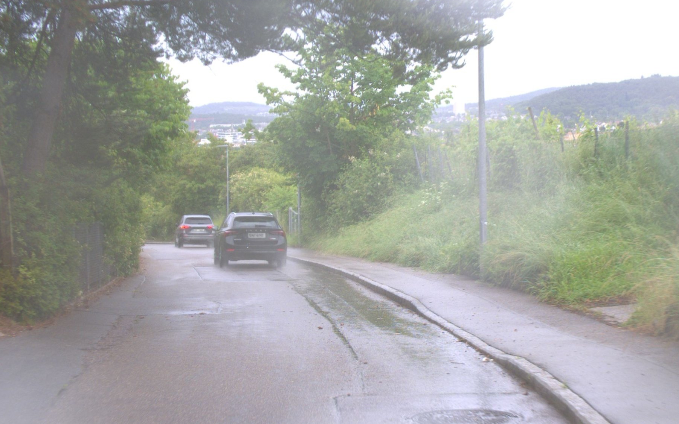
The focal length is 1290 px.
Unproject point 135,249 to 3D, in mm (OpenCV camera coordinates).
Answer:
(-4084, 758, 25800)

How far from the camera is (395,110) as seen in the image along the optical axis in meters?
43.8

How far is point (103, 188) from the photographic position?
19.8 meters

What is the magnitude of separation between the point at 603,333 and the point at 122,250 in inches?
512

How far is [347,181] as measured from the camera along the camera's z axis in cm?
4468

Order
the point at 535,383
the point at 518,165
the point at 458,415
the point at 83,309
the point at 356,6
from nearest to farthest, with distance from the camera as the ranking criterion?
the point at 458,415 < the point at 535,383 < the point at 356,6 < the point at 83,309 < the point at 518,165

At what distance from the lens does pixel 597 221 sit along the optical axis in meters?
19.7

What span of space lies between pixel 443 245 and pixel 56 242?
42.3 ft

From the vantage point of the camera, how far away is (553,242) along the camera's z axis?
779 inches

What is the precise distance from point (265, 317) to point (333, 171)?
26.7m

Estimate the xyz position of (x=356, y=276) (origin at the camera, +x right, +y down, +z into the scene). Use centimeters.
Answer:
(36, 139, 2800)

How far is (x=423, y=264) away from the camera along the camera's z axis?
1125 inches

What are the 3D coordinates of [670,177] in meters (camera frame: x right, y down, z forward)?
(4.91, -0.51, 19.13)

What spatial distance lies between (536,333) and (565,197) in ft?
34.5

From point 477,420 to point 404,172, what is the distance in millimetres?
33391

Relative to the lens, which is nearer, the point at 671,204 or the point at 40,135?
the point at 671,204

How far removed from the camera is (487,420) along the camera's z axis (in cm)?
883

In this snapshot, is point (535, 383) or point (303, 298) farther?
point (303, 298)

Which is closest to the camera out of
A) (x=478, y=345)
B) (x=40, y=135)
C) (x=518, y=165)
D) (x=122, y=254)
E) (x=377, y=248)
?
(x=478, y=345)

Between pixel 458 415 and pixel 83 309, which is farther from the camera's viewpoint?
pixel 83 309

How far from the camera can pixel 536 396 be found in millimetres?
9999

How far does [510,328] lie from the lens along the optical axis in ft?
48.9

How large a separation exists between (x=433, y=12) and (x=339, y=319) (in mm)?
4451
